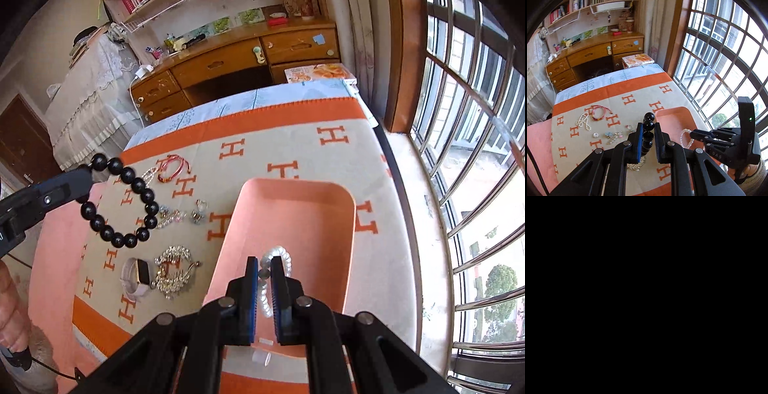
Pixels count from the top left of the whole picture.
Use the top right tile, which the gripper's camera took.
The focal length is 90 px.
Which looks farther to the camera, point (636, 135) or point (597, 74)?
point (597, 74)

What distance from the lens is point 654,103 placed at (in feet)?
1.219

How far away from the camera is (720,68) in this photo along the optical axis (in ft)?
1.453

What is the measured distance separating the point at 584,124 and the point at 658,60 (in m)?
0.971

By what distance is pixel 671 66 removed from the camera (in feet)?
2.888

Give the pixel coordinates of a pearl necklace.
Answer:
(585, 122)

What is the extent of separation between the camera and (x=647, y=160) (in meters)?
0.245

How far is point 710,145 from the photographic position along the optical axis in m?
0.121

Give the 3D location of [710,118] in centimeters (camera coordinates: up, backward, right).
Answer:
(-13.1, -63.4, 52.3)

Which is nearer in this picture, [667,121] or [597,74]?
[667,121]

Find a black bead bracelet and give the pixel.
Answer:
(648, 125)

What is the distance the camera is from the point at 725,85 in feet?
1.411

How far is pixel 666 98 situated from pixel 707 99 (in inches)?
19.21

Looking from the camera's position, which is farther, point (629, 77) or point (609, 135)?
point (629, 77)

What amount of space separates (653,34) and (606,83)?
0.734 meters

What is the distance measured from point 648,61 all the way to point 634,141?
0.770 m

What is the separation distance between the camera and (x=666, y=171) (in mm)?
225

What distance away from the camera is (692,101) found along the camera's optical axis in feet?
2.647

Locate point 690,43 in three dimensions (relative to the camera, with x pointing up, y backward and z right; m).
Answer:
(0.568, -0.683, 0.419)

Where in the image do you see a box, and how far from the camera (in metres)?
(638, 60), 0.743 metres
